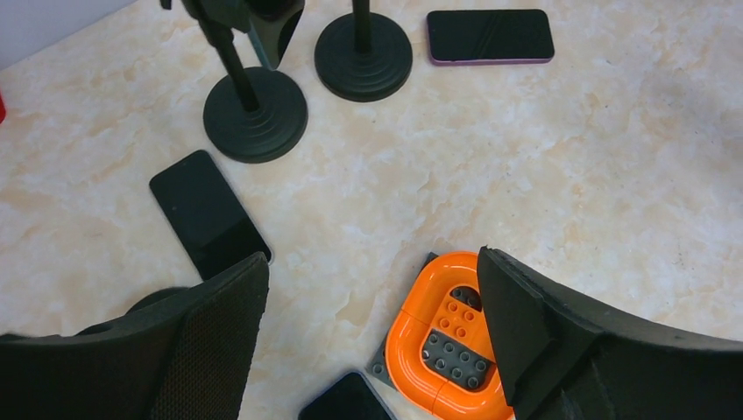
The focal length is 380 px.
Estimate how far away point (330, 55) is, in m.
0.421
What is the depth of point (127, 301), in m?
0.366
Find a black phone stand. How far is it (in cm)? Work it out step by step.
Location: (362, 50)
Opposite edges: (330, 23), (397, 90)
Size in pixels = sqrt((397 - 330)^2 + (90 - 23)^2) = 95 px
Physical size ≈ 11.2 cm
Depth = focal length * physical size / size in pixels = 380 * 11.2 / 95 = 44.8 cm
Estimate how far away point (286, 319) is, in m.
0.362
